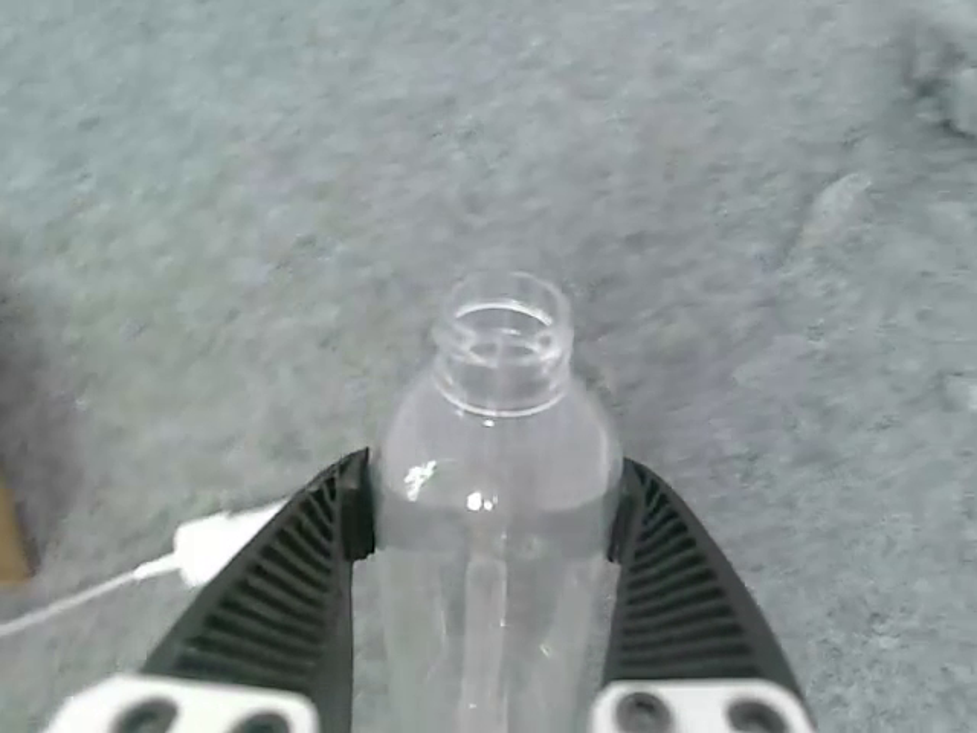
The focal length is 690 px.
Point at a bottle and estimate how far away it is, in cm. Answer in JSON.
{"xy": [496, 466], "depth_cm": 11.9}
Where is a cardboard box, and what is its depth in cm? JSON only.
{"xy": [16, 568], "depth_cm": 25.5}
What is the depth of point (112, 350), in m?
0.30
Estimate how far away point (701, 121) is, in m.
0.34
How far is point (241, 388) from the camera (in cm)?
29.2
